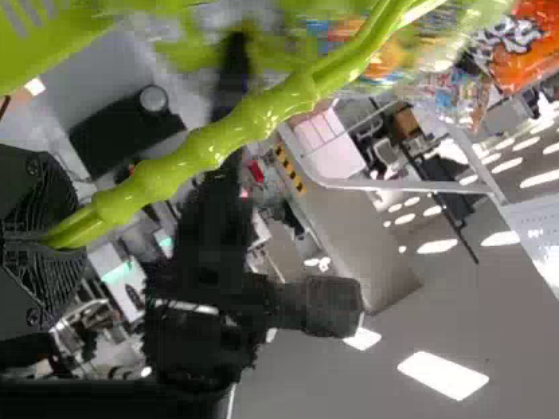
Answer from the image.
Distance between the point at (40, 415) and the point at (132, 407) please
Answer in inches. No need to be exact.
Roughly 4 in in a straight line.
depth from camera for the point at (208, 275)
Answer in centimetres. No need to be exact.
I'd estimate 37 cm.
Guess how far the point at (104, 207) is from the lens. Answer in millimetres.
The point at (104, 207) sits about 191 mm away.
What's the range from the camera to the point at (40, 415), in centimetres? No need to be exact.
The camera is 46 cm from the point at (40, 415).
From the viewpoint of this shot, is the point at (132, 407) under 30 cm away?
No.
